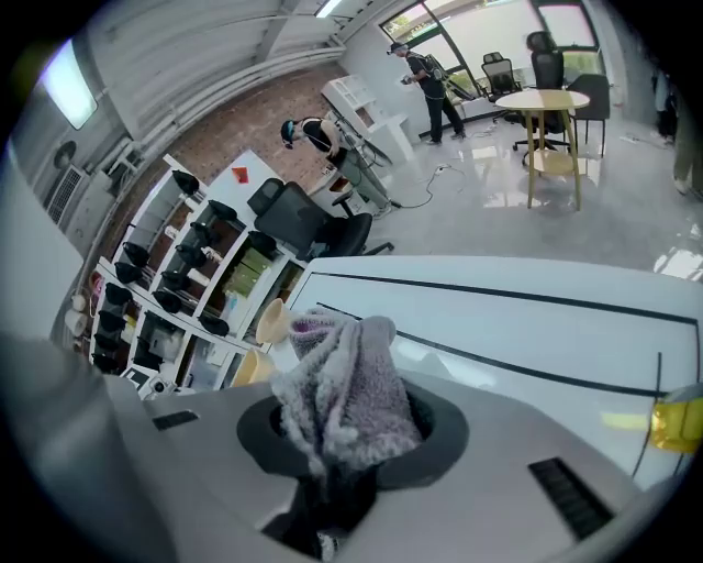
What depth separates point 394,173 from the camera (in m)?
2.551

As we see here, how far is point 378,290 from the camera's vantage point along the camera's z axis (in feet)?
0.901

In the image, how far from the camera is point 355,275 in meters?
0.337

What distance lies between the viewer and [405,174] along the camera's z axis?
7.532 ft

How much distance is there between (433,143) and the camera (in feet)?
7.814

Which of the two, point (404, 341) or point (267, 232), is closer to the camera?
point (404, 341)

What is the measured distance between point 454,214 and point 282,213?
1522 mm

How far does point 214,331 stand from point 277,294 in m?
0.922

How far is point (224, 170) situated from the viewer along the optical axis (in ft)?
3.607

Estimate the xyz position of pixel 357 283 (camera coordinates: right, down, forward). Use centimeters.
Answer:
(0.7, -0.2, 32.0)

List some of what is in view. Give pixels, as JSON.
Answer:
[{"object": "cloth", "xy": [342, 386]}]

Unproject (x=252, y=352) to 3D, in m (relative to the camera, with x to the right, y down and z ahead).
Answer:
(-0.269, 0.179, 0.382)

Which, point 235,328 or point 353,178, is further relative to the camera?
point 353,178

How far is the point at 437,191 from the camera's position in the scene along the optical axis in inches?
63.36

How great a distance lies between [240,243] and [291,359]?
139.3 centimetres

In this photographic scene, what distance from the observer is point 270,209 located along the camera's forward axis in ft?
4.151

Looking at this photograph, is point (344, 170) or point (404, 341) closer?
point (404, 341)

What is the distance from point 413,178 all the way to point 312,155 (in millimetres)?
1577
